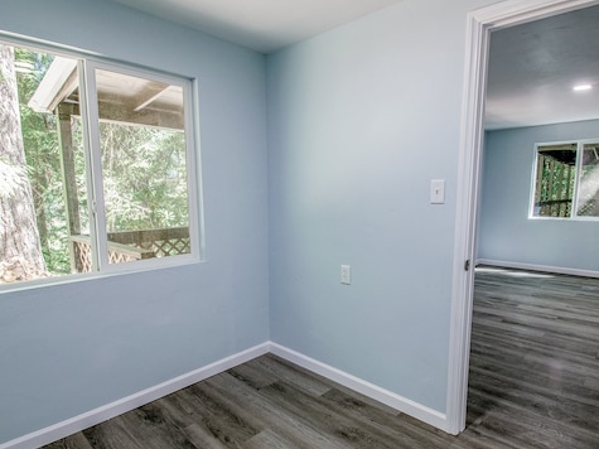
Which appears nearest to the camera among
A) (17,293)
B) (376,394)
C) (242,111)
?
(17,293)

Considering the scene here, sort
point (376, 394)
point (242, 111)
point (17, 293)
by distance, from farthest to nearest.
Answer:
point (242, 111), point (376, 394), point (17, 293)

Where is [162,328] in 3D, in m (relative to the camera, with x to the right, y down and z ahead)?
(-0.90, 0.69, 2.42)

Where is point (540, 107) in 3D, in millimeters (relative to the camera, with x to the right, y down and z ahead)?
(3204, -1543, 4645)

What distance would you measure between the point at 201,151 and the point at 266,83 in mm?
803

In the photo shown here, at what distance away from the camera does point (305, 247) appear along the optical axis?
2718mm

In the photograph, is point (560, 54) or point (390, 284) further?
point (560, 54)

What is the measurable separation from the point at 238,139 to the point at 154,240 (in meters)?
0.95

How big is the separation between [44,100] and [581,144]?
6892 millimetres

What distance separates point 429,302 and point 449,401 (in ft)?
1.85

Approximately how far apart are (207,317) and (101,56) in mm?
1752

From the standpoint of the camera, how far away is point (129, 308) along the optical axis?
227 centimetres

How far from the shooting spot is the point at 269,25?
2.37 m

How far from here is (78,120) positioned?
7.15ft

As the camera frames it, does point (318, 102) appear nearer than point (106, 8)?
No

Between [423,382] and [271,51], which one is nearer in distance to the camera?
[423,382]

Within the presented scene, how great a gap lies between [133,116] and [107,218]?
673 mm

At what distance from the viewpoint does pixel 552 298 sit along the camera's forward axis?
4.43 metres

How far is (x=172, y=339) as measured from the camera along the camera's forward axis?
97.1 inches

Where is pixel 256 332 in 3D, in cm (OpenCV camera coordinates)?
(-35, 90, 297)

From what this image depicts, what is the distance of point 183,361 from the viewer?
2.54 m

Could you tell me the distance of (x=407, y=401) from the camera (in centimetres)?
213

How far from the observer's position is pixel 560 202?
19.1 ft
